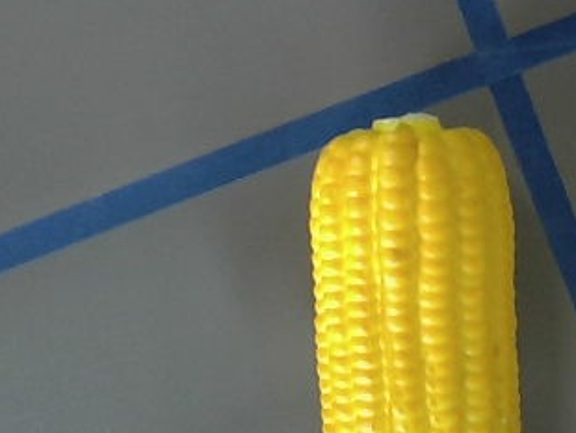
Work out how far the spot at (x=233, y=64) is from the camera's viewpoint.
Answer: Approx. 24.2 centimeters
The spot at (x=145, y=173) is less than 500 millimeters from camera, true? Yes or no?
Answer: Yes
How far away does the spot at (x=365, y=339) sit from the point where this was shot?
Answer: Approx. 20.1 centimeters
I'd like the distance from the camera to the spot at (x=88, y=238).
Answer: Approx. 24.7 centimeters
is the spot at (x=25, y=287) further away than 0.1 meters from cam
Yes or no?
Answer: Yes
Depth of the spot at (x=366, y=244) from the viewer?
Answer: Approx. 19.8 centimeters
